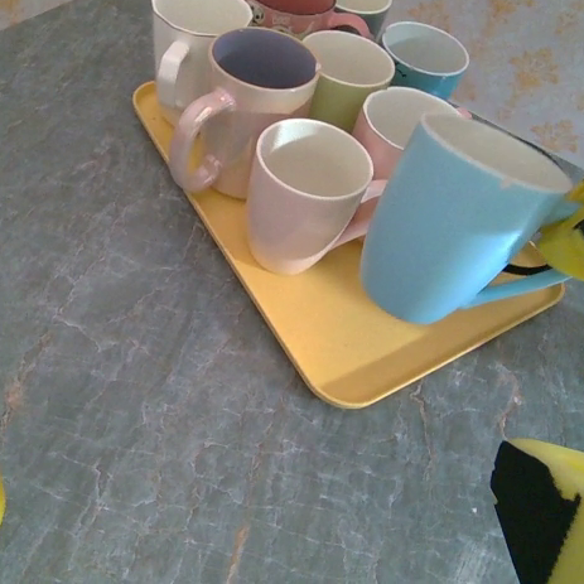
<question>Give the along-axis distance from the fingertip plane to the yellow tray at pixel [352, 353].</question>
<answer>~0.243 m</answer>
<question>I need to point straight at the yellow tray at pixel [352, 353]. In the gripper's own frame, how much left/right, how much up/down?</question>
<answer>0.080 m right, then 0.138 m down</answer>
